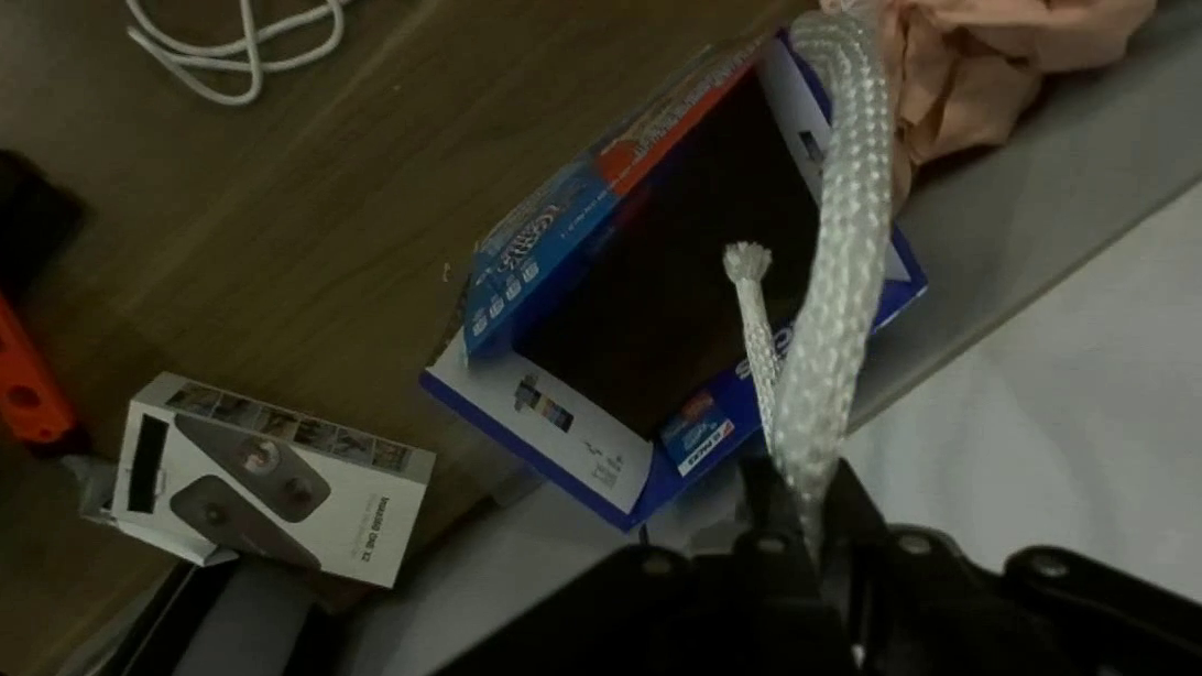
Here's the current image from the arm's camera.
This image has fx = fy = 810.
Estimate the box at (248, 477)'s real width, not how big it looks in the image.
(A) 21.1 centimeters
(B) 4.1 centimeters
(C) 7.1 centimeters
(D) 12.2 centimeters
D
How far away from the viewer does the box at (248, 477) sit?
(A) 64.9 centimeters
(B) 101.7 centimeters
(C) 159.5 centimeters
A
